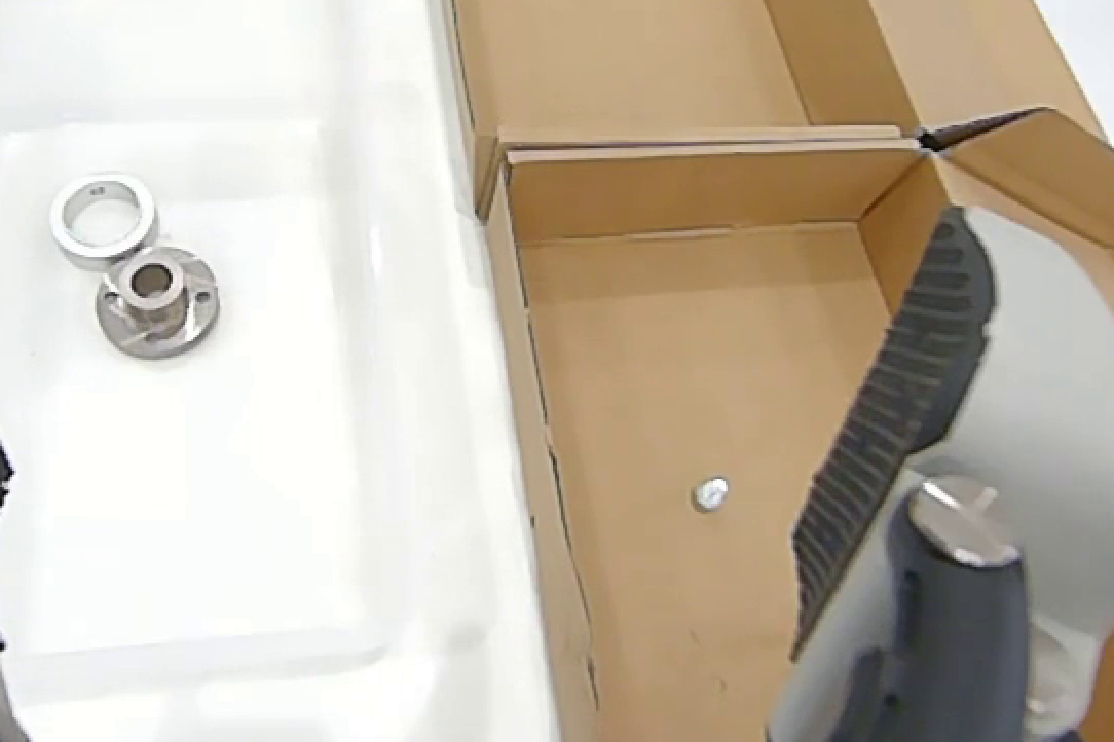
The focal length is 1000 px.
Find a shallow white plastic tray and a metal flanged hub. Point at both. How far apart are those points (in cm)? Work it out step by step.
Shallow white plastic tray: pixel (198, 512), depth: about 42.4 cm
Metal flanged hub: pixel (161, 301), depth: about 44.4 cm
Offset in the image plane: about 9.2 cm
Depth offset = 44.4 - 42.4 = 2.0 cm
Distance = sqrt(offset in the image plane^2 + depth offset^2) = sqrt(9.2^2 + 2.0^2) = 9.4 cm
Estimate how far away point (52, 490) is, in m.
0.421
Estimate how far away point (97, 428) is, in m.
0.437
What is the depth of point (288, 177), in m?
0.515
